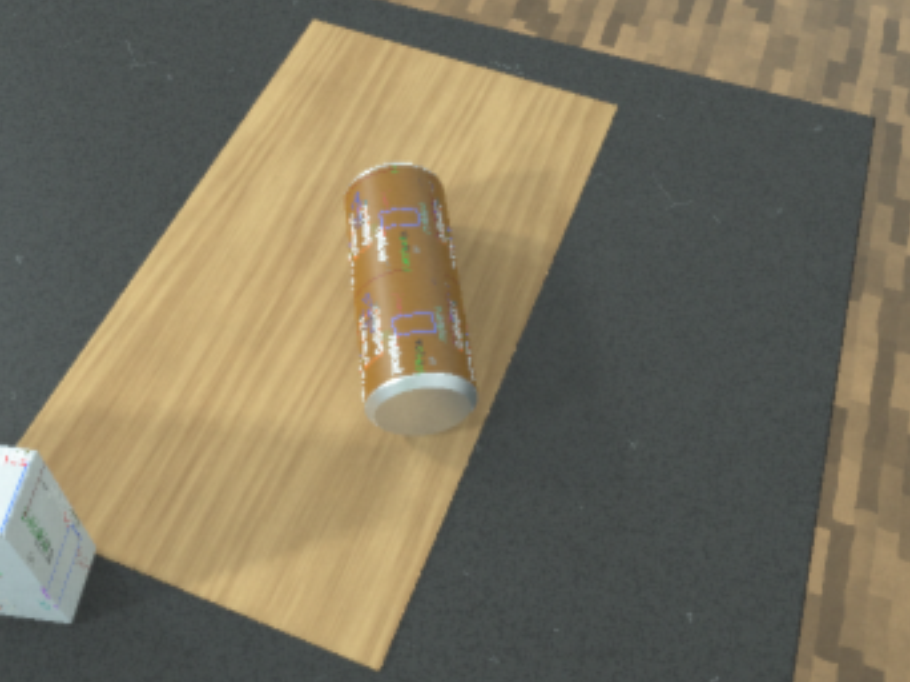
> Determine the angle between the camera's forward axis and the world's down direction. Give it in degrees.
32 degrees
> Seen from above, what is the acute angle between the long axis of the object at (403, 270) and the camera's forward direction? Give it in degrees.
9 degrees
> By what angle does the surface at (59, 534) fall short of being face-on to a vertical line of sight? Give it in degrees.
90 degrees
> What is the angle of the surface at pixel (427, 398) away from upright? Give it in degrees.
2 degrees
